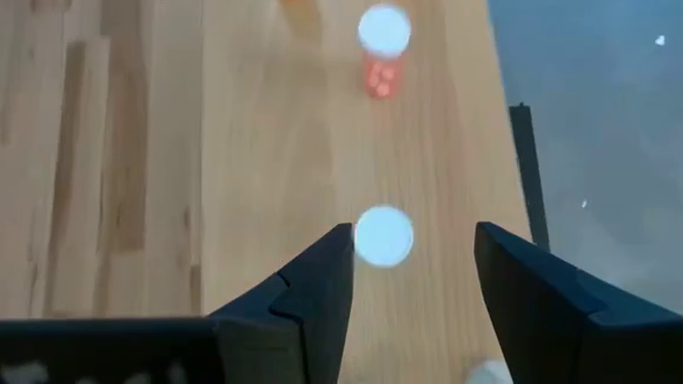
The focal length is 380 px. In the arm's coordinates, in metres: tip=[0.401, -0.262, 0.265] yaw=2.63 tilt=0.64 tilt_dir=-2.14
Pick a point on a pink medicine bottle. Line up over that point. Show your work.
Pink medicine bottle: at (385, 24)
Spot straight below the gripper: (393, 259)
Error right in the picture ~ -0.008 m
Error up in the picture ~ 0.111 m
Picture right, in the arm's axes = (cos(yaw), sin(yaw)) = (cos(2.63), sin(2.63)) = (-0.872, 0.490)
Picture up, in the arm's axes = (-sin(yaw), cos(yaw)) = (-0.490, -0.872)
Move = error right * picture right + error up * picture up = -0.008 * (-0.872, 0.490) + 0.111 * (-0.490, -0.872) = (-0.047, -0.101) m
Target = tip + move = (0.401, -0.262) + (-0.047, -0.101) = (0.354, -0.363) m
Distance to move = sqrt((-0.047)**2 + (-0.101)**2) = 0.111 m
Lined up already (within 0.02 m)? 0.111 >= 0.02, so no
